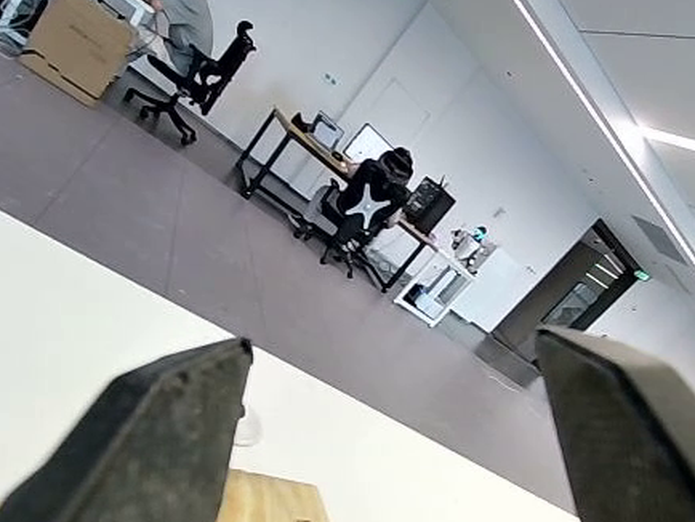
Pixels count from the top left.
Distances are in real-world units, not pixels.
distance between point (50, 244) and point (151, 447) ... 42.7 centimeters
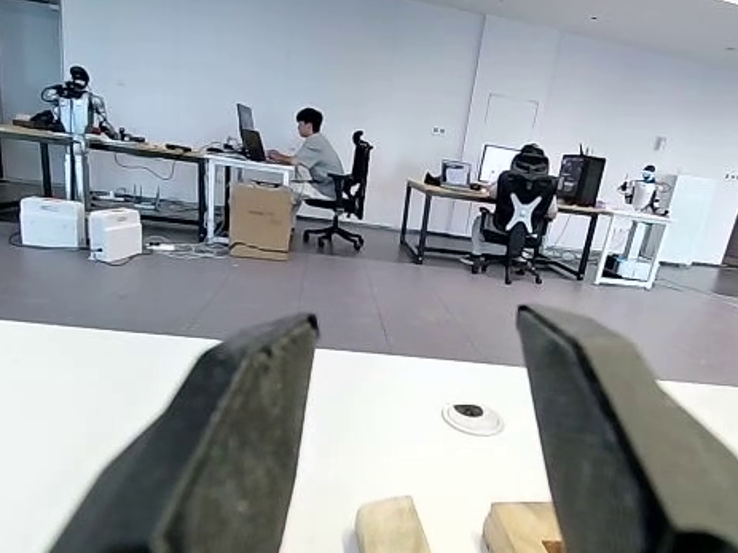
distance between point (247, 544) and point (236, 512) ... 0.6 centimeters
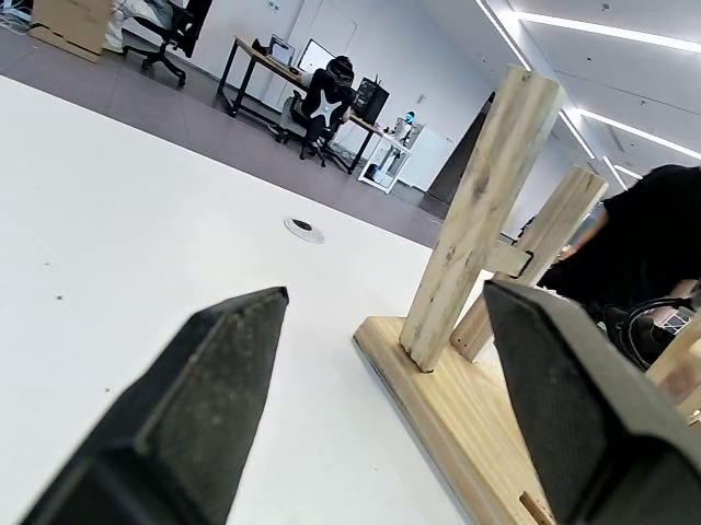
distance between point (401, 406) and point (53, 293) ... 24.9 centimeters
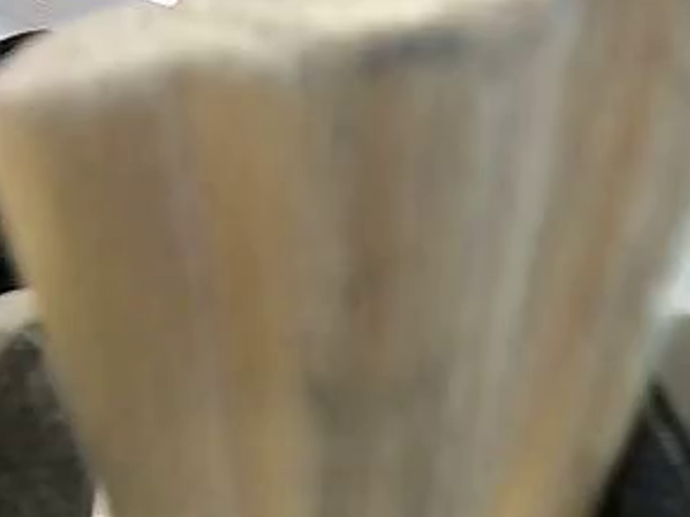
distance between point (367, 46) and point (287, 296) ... 1.9 centimeters
